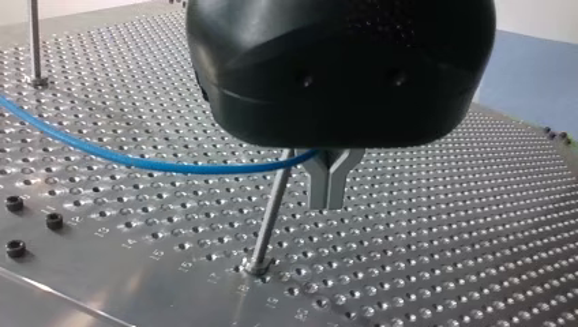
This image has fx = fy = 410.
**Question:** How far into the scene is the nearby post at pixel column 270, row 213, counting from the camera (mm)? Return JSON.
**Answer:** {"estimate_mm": 260}

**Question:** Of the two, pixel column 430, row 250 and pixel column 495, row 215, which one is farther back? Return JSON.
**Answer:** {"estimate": "pixel column 495, row 215"}

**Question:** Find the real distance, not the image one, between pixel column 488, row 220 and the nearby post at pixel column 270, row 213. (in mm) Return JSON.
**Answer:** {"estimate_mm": 279}

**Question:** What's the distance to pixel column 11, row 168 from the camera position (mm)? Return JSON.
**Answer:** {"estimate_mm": 301}

